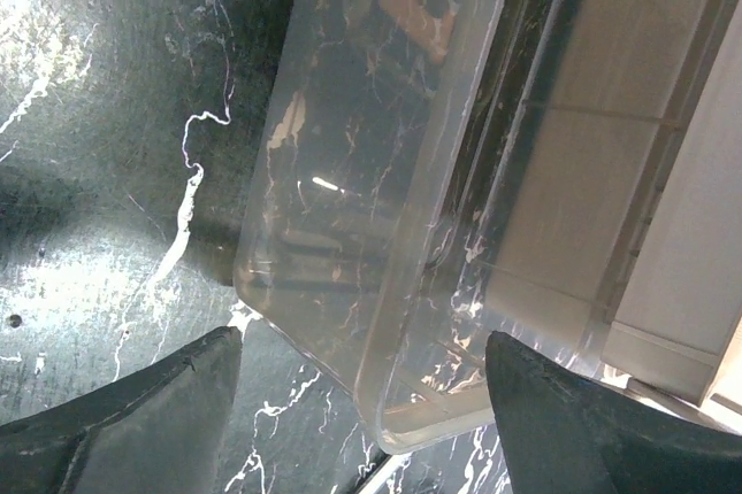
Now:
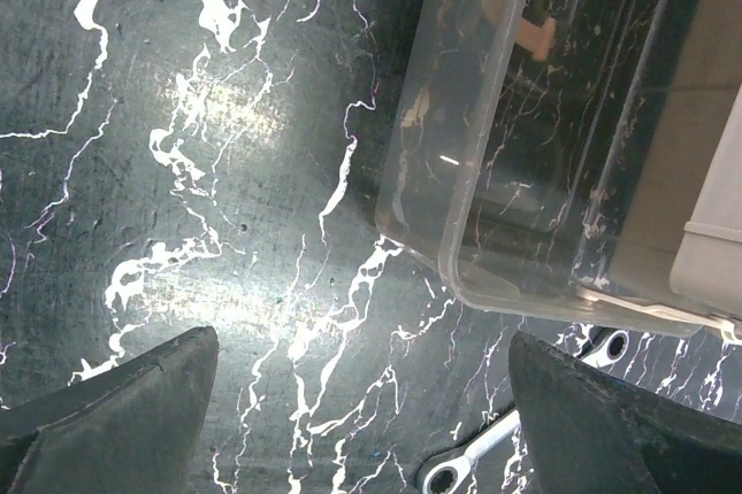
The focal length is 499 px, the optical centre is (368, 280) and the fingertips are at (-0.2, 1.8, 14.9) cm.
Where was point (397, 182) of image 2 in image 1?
[262, 224]
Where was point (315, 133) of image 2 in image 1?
[137, 162]
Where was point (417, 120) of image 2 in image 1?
[288, 138]
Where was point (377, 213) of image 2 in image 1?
[236, 269]
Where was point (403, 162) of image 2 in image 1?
[269, 197]
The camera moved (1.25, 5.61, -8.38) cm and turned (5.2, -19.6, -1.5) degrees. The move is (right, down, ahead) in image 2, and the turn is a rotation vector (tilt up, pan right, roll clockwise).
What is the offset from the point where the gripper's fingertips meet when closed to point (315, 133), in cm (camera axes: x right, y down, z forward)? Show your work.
Match in image 1: (137, 162)
Lens distortion: small
Without the rotation = (137, 162) rotated by (-5.2, 19.6, 1.5) degrees = (327, 214)
Parallax in y = 214 - 133 = 81 px
Pixels from centre = 214 - 280 = -66 px
Depth = (focal length × move down - pixels from centre × move ahead) / parallax = (499 × 5.61 - (-66) × (-8.38)) / 81 = (2799.39 - 553.08) / 81 = 2246.31 / 81 = 27.7 cm
Right of the camera = (x - centre x) × depth / focal length = (315 - 368) × 27.7 / 499 = -2.9 cm
Down from the camera = (y - centre y) × depth / focal length = (133 - 280) × 27.7 / 499 = -8.2 cm
From the fingertips = (right, down, depth) - fingertips = (-2.9, -8.2, 27.7) - (-0.2, 1.8, 14.9) = (-2.7, -10.0, 12.8) cm
Would closing now pinch that exact spot? no
